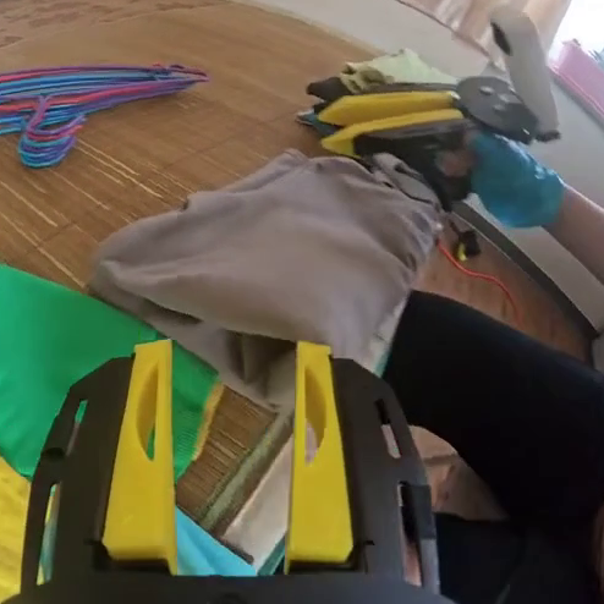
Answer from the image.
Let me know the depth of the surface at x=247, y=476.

237 millimeters

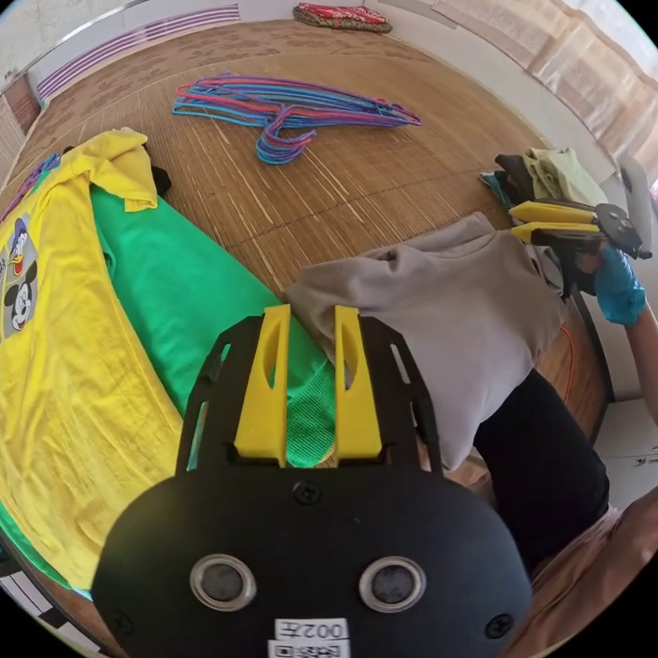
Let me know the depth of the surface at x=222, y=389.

78 millimeters

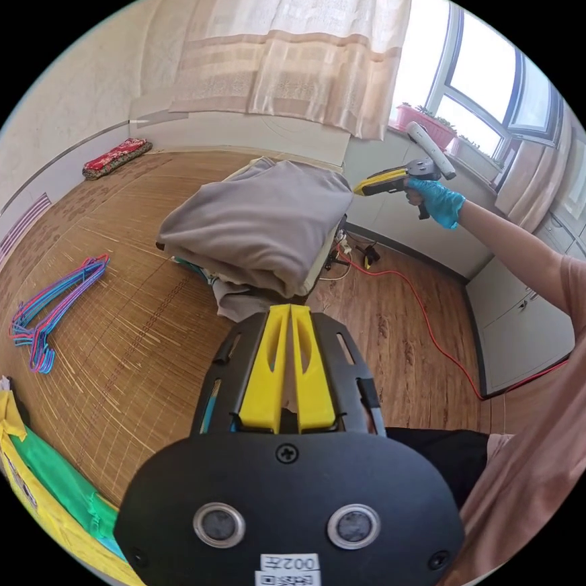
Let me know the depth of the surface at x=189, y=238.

240 millimeters

